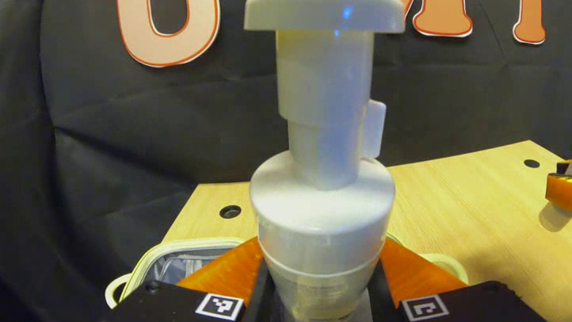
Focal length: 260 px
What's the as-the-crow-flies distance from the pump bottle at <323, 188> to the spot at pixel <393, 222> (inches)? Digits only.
16.3
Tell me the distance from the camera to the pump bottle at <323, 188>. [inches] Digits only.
3.2
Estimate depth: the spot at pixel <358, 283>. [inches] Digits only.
3.8
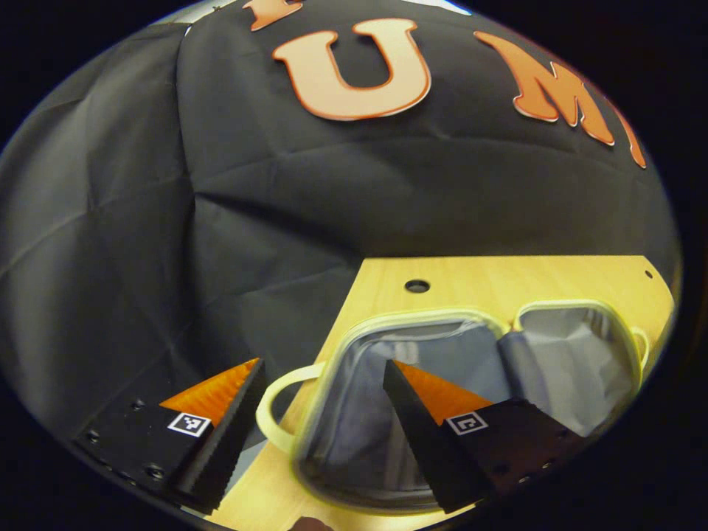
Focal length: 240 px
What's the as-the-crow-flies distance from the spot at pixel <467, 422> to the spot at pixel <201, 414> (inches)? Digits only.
4.5
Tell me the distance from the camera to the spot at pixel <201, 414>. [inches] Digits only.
2.7
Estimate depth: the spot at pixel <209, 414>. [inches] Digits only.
2.8
